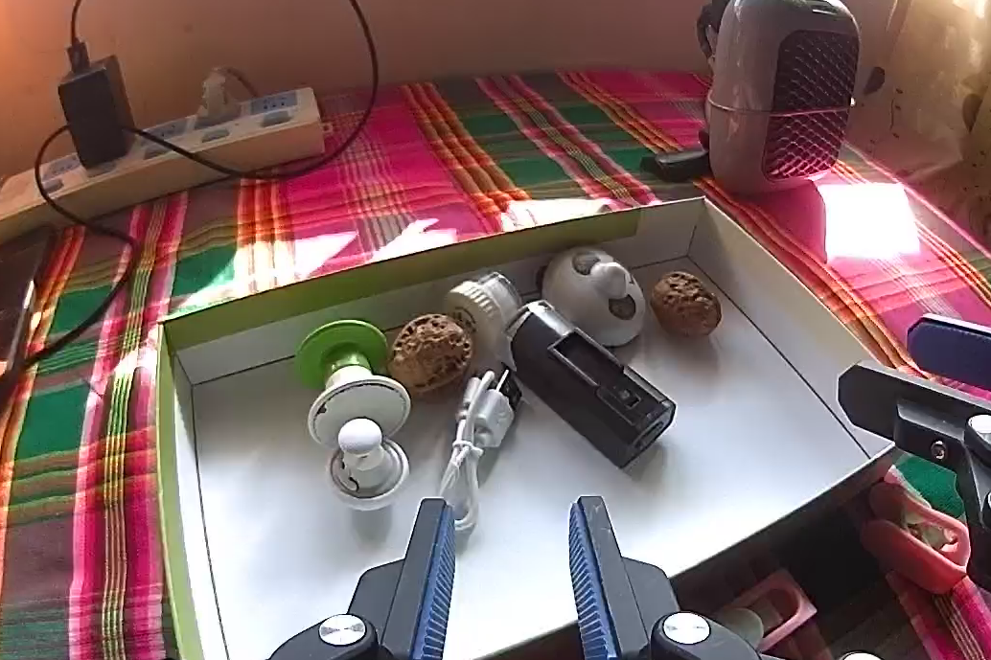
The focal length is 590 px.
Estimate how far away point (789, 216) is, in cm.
33.2
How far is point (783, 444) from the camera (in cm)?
20.6
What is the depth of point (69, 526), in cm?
16.7
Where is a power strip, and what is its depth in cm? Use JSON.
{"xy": [172, 161], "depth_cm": 31.4}
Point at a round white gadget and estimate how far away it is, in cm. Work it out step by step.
Pixel: (596, 294)
Edge pixels: (553, 259), (642, 328)
Apparent span = sqrt((642 - 553)^2 + (328 - 259)^2) = 113 px
Real span ≈ 4.6 cm
Depth = focal length * real span / apparent span = 590 * 4.6 / 113 = 24.0 cm
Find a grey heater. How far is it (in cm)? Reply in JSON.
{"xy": [781, 88], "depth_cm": 27.9}
